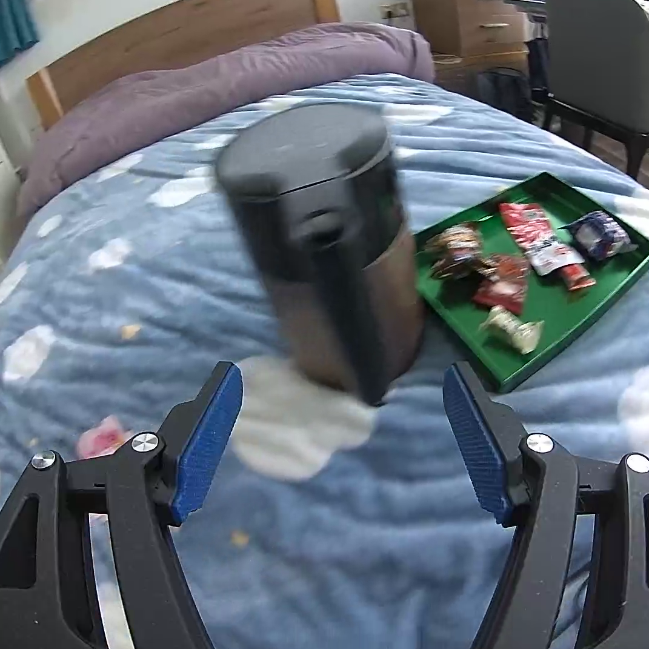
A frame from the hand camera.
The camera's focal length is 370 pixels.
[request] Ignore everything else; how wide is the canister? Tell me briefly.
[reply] roughly 11.5 cm
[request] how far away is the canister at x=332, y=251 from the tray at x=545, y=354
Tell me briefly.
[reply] Roughly 25.6 cm.
